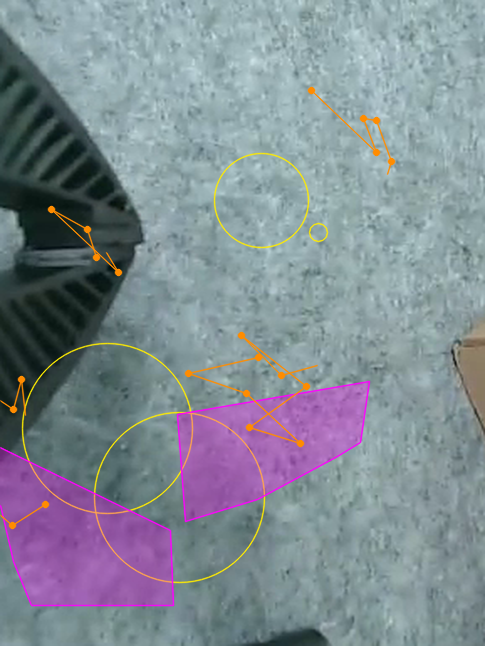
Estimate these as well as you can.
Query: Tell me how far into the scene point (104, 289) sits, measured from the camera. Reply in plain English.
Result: 12.1 cm.
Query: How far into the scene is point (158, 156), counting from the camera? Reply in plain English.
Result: Close to 19.3 cm.
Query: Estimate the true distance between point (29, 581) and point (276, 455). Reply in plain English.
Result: Somewhere around 7.0 cm.
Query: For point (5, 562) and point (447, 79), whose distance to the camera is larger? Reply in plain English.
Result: Point (447, 79) is further away.
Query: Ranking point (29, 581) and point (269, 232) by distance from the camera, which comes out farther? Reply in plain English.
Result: That's point (269, 232).
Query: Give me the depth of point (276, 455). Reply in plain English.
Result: Looks like 20.8 cm.
